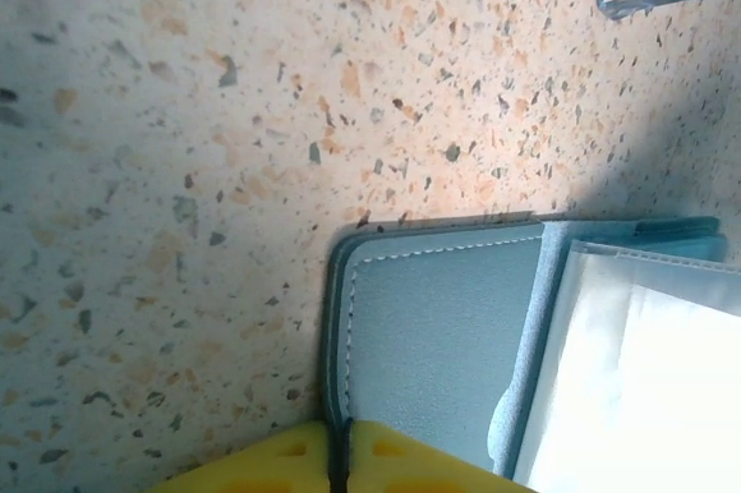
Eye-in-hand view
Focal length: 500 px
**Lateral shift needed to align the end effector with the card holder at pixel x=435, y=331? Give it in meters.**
right: 0.019

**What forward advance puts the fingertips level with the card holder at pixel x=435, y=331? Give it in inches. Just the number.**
0.6

